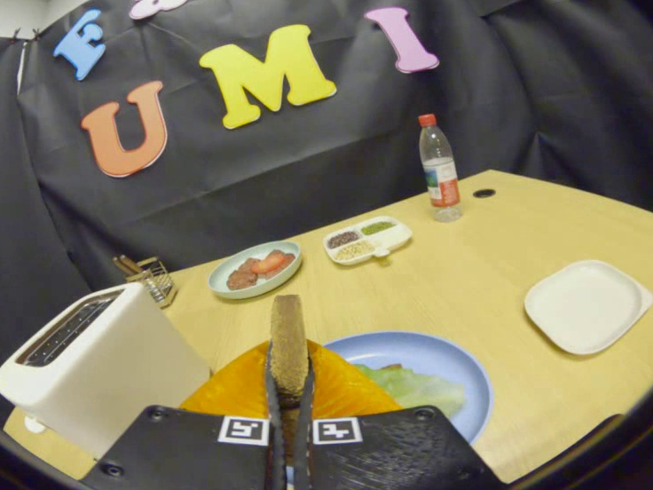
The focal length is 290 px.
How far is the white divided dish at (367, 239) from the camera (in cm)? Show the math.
Physical size: about 17.1 cm
Edge pixels: (327, 253), (409, 228)
Size in pixels = sqrt((409 - 327)^2 + (253 - 228)^2) = 86 px
Depth = focal length * physical size / size in pixels = 290 * 17.1 / 86 = 57.7 cm
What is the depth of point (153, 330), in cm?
22.4
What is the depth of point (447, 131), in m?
0.820
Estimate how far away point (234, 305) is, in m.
0.481
